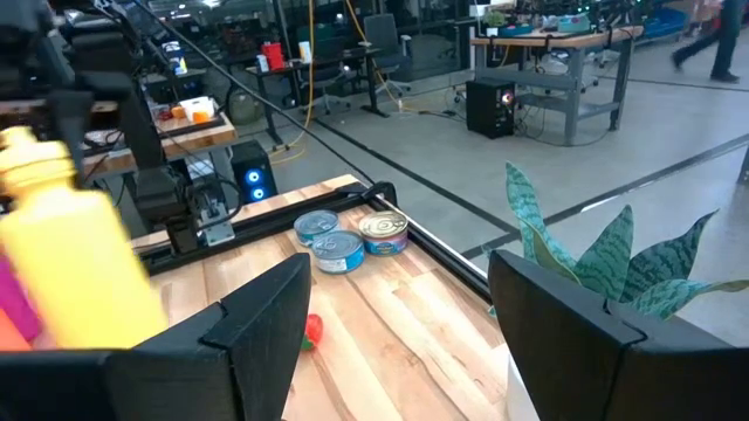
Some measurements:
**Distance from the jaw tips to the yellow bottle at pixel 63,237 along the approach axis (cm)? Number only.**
14.6

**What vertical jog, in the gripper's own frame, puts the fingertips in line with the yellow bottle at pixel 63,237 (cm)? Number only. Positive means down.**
5.8

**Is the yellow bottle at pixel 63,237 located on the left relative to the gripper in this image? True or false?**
true

